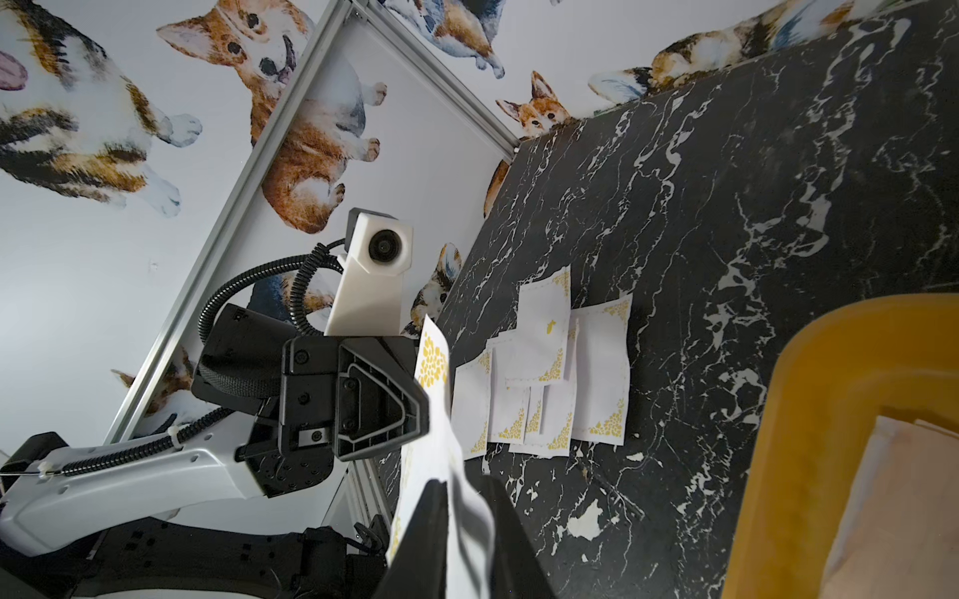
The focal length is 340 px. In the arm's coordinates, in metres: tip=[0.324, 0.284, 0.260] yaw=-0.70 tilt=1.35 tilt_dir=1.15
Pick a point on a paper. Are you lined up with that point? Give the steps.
Paper: at (601, 340)
Going straight down, the gripper lands at: (725, 565)
Offset right in the image ≈ -0.050 m
Offset up in the image ≈ 0.194 m
Image right, in the arm's axes = (cos(yaw), sin(yaw)) = (cos(-0.70), sin(-0.70)) = (0.765, -0.644)
Image up, in the arm's axes = (-sin(yaw), cos(yaw)) = (0.644, 0.765)
Move = offset right × image right + offset up × image up = -0.050 × (0.765, -0.644) + 0.194 × (0.644, 0.765) = (0.087, 0.181) m
Goal = tip + move = (0.324, 0.284) + (0.087, 0.181) = (0.411, 0.465) m
Distance to move = √(0.087² + 0.181²) = 0.201 m
Lined up (within 0.02 m)? 0.201 ≥ 0.02, so no
